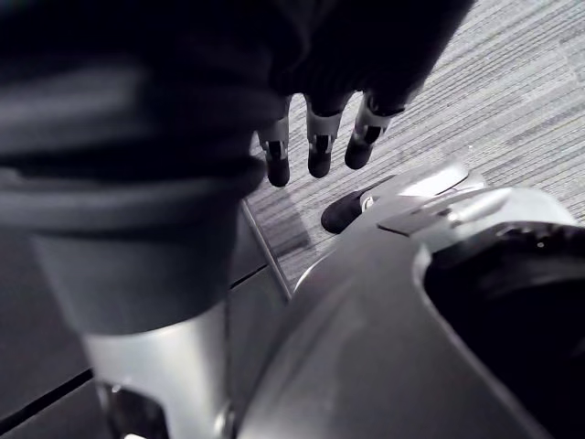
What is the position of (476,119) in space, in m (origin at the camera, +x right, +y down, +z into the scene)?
(0.362, -0.209, 0.517)

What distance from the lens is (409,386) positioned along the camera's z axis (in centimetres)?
6.6

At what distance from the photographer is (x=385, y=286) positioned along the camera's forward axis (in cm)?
8.9

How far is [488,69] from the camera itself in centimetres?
50.1

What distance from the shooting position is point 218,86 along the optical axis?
4.3 cm

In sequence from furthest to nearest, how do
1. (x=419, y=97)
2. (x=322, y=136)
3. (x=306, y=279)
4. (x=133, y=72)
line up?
(x=419, y=97)
(x=322, y=136)
(x=306, y=279)
(x=133, y=72)

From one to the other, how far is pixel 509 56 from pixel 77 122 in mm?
694

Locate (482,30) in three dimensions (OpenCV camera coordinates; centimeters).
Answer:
(36.2, -36.5, 49.6)

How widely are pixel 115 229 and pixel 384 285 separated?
0.251 ft

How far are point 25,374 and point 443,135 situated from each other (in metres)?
0.650

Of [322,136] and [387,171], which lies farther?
[387,171]

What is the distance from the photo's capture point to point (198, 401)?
62mm

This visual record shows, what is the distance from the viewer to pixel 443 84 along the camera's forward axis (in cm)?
52.7

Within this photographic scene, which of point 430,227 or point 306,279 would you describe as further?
point 306,279

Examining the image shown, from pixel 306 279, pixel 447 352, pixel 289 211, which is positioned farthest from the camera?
pixel 289 211

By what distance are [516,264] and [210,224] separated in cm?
8.1

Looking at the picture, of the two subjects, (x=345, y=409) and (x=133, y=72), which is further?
(x=345, y=409)

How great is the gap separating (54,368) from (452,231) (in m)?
0.200

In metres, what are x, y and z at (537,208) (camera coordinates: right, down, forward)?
(0.210, -0.018, 0.227)

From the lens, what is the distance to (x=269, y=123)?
64 mm

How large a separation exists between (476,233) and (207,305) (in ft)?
0.266

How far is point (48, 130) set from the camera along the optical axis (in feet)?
0.116

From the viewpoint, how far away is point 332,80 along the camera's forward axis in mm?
82
